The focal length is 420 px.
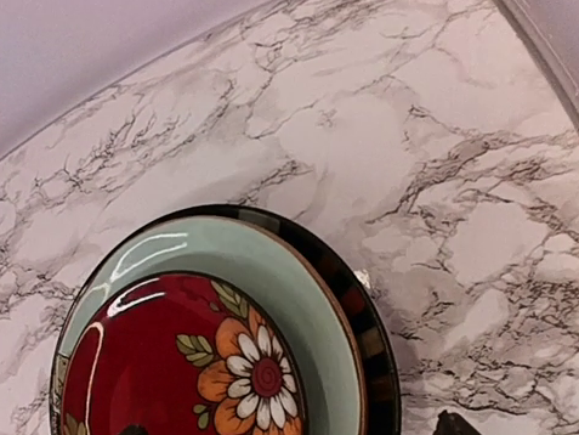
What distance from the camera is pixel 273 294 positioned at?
0.625 ft

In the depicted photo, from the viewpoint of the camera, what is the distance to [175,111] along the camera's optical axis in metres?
0.340

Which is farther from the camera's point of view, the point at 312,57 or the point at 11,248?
the point at 11,248

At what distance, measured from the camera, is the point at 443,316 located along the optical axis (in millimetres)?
203

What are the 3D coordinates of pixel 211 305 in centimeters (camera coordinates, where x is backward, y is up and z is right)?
(-20.3, -4.4, -3.9)

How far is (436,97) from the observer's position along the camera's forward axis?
0.252 meters

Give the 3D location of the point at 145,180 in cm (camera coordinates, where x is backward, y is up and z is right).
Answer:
(-32.2, 3.0, -11.6)

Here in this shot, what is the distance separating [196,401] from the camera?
191 mm

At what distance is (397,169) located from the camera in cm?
24.4

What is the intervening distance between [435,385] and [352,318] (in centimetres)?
6.1

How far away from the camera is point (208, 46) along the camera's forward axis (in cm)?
35.8

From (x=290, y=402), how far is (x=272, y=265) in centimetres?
6.6

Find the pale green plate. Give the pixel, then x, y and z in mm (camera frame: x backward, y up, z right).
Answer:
[294, 311], at (-184, -42, 2)

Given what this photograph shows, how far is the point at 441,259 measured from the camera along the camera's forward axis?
0.215 meters

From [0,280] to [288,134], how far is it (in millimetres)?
333

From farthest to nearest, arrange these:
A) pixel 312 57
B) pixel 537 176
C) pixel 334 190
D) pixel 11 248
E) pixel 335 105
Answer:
pixel 11 248 → pixel 312 57 → pixel 335 105 → pixel 334 190 → pixel 537 176

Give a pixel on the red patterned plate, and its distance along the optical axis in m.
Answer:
(186, 414), 0.190 m

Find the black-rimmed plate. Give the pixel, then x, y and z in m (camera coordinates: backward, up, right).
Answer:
(373, 348), at (-0.172, -0.056, 0.036)

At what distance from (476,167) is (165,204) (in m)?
0.215

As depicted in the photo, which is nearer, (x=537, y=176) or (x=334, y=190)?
(x=537, y=176)
